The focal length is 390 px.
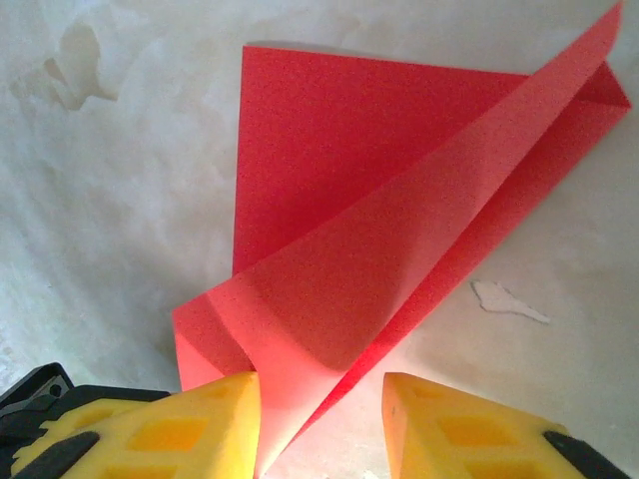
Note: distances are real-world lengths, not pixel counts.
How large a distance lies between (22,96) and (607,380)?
229 mm

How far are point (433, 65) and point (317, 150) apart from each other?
0.108 ft

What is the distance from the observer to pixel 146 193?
0.469 feet

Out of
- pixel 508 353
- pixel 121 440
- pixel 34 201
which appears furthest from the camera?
pixel 34 201

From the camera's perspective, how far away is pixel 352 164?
0.09 meters

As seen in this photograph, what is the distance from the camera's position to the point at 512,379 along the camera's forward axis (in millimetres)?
90

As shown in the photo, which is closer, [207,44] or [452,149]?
[452,149]

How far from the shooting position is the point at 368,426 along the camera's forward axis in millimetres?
119

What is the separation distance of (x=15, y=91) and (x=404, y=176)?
18.4 centimetres

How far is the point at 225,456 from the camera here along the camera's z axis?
0.06 meters

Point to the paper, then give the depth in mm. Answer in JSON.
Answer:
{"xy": [329, 151], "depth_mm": 95}

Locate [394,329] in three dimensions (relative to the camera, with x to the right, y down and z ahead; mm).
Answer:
(19, 22, 101)

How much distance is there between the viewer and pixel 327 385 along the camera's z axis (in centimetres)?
10.7

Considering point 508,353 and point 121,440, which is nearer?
point 121,440

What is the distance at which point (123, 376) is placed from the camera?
20.1 centimetres

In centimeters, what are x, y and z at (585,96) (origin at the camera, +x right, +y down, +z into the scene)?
(4.6, -2.5, 6.6)

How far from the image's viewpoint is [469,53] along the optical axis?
0.245ft
